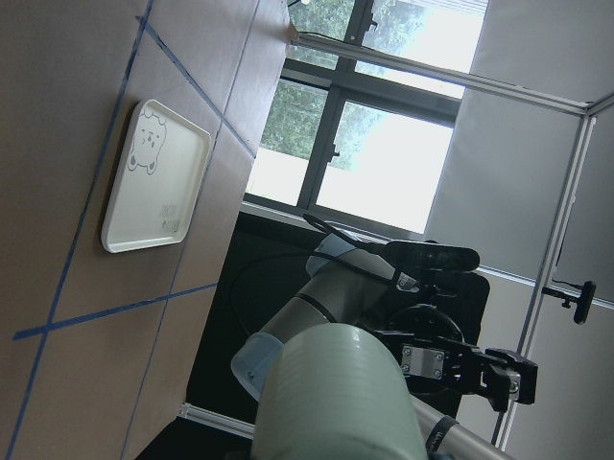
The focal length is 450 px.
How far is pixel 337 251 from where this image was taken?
0.542 metres

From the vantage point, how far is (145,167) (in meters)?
0.669

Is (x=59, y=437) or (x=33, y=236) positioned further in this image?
(x=59, y=437)

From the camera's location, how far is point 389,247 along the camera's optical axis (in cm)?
47.3

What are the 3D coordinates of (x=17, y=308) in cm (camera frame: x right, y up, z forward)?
(-30.8, -8.0, 47.3)

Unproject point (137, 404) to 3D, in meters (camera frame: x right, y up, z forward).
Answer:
(-0.355, -0.360, 0.931)

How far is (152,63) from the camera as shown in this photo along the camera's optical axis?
0.605m

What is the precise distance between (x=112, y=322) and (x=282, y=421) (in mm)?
637

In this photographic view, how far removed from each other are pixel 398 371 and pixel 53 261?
463 mm

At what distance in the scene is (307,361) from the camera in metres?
0.178

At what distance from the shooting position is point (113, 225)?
621 millimetres

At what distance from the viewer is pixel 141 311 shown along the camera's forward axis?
0.816 meters

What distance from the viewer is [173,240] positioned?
33.86 inches

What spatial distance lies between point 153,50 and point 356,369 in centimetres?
57.1

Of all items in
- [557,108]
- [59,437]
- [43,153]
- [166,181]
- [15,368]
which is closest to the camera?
[43,153]

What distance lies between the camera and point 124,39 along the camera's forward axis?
1.733 feet

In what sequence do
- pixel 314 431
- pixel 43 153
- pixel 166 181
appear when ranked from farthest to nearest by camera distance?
pixel 166 181 → pixel 43 153 → pixel 314 431

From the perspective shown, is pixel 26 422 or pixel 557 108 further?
pixel 557 108

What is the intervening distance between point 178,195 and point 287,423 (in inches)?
28.82

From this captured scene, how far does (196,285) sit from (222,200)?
221 mm

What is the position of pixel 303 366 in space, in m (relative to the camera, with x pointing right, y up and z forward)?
(-0.002, -0.053, 0.176)

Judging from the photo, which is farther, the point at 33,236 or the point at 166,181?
the point at 166,181

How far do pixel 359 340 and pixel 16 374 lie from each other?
483 millimetres
